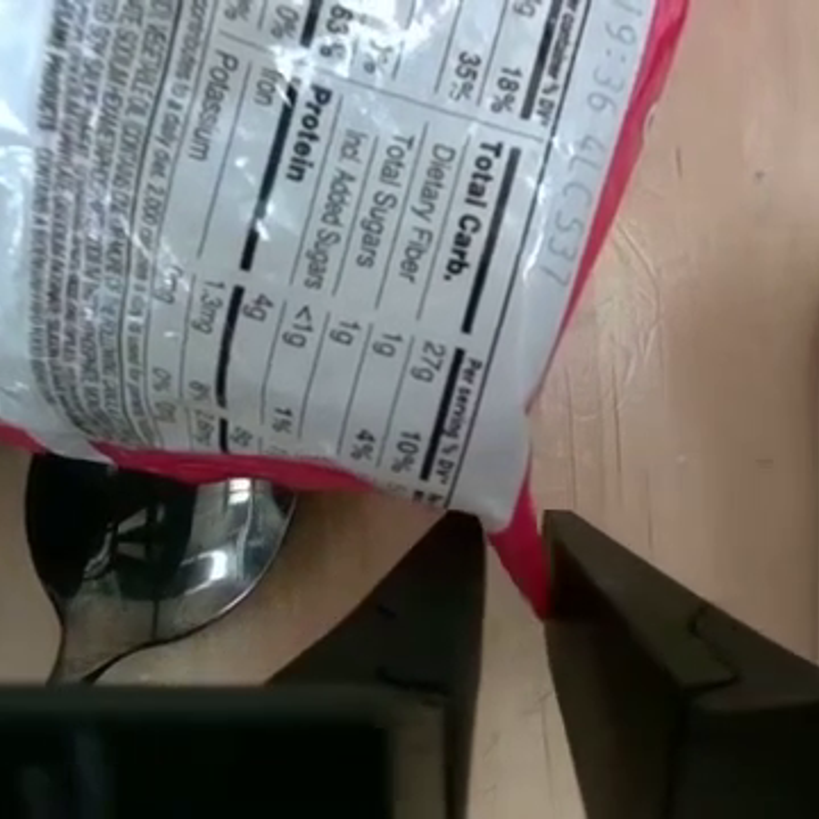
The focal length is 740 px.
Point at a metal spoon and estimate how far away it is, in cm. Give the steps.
Position in the image: (151, 569)
Edges: (36, 567), (251, 591)
Apparent span = √((251 − 36)² + (591 − 567)²) = 216 px
Physical span ≈ 3.2 cm
Distance from the camera = focal length × physical span ÷ apparent span = 740 × 3.2 ÷ 216 = 11.0 cm
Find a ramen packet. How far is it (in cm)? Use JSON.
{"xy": [519, 528], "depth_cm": 8.5}
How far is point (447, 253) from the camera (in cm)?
7.2
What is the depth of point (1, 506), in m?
0.115
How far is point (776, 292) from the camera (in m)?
0.124
